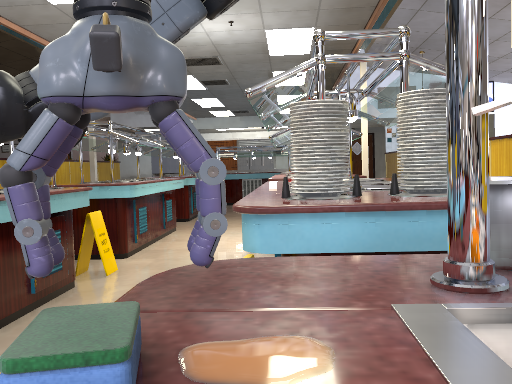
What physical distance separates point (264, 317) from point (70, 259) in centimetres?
399.0

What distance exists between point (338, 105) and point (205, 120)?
13959 millimetres

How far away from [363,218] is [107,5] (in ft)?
4.238

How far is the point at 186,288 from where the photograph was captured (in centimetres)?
49.8

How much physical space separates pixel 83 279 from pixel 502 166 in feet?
14.748

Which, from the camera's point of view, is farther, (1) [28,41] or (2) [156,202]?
(2) [156,202]

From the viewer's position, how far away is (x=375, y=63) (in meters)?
2.658

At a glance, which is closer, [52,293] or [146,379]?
[146,379]

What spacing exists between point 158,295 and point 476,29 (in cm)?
39.3

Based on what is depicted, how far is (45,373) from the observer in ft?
0.790

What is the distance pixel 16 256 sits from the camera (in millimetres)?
3245

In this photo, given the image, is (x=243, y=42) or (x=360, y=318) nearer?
(x=360, y=318)

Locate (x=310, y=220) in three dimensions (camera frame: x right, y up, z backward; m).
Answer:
(0.176, -0.092, -1.552)

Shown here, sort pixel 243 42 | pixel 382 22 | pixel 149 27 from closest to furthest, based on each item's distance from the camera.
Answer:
pixel 149 27, pixel 382 22, pixel 243 42

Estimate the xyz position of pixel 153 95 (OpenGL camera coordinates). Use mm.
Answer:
(-75, 71, -352)

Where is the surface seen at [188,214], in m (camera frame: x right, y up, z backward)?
(-1.267, -0.422, -9.025)

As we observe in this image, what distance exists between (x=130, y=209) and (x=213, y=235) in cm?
536.1

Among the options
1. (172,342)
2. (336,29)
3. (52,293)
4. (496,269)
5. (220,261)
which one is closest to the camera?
(172,342)

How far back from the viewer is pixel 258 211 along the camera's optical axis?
1.538 meters

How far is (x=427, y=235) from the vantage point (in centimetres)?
152.9

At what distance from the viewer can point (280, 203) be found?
161.4cm

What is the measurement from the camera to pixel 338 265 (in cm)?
58.8

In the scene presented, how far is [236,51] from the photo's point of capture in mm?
6794
